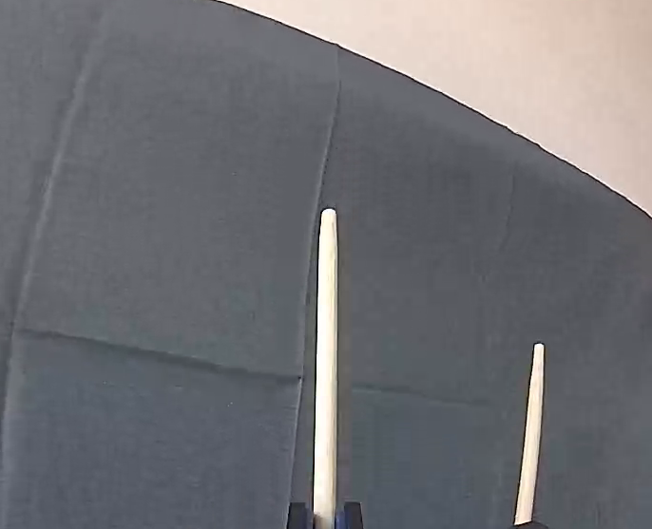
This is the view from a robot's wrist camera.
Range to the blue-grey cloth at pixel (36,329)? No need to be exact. The distance between the lens and the blue-grey cloth at pixel (36,329) is 0.34 metres.
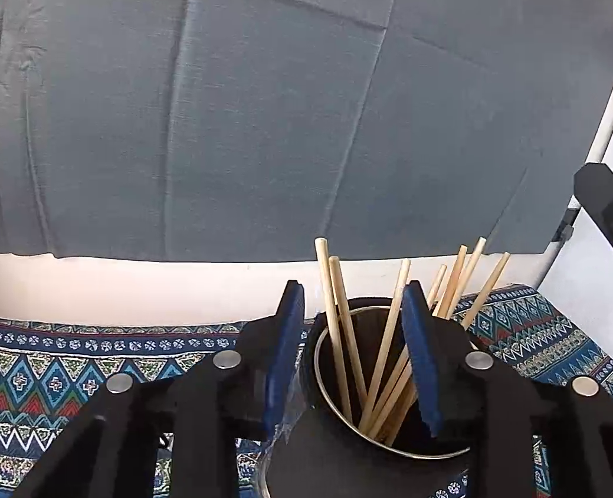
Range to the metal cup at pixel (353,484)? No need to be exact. The distance between the lens and the metal cup at pixel (353,484) is 0.14 metres.
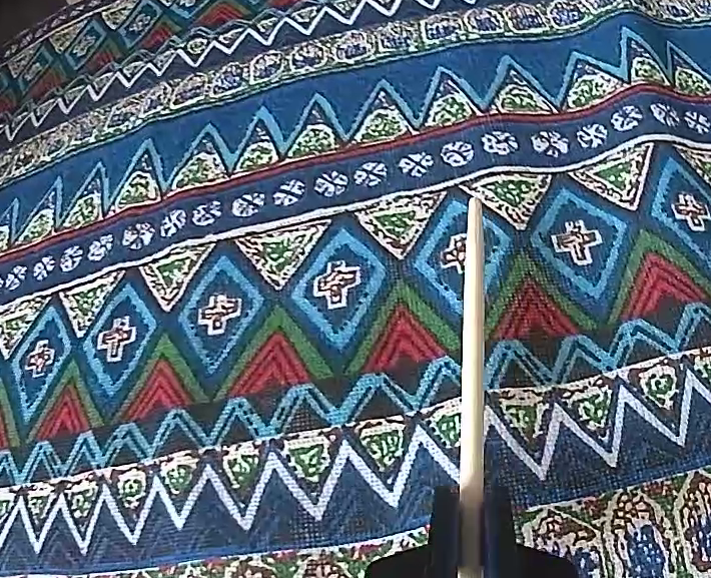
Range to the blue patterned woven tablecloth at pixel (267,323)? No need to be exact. The distance between the lens and the blue patterned woven tablecloth at pixel (267,323) is 0.18 metres.
